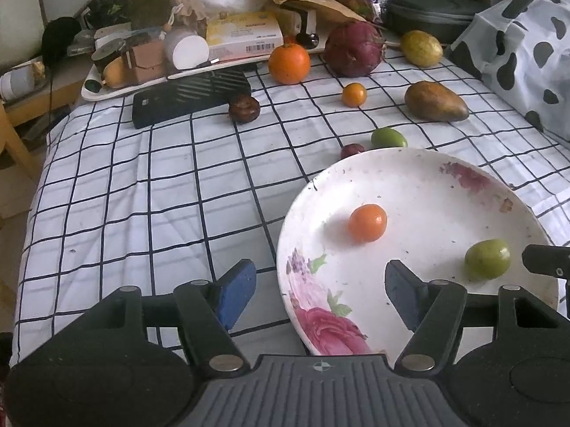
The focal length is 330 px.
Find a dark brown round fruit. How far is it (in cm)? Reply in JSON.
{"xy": [244, 108], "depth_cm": 32.1}
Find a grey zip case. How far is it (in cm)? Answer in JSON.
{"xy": [432, 13], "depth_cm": 43.0}
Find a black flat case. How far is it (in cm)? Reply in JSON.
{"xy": [191, 98], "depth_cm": 34.6}
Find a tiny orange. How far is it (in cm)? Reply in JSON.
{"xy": [354, 94], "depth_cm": 34.8}
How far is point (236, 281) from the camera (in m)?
0.12
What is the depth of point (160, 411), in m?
0.04
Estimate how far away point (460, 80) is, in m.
0.42
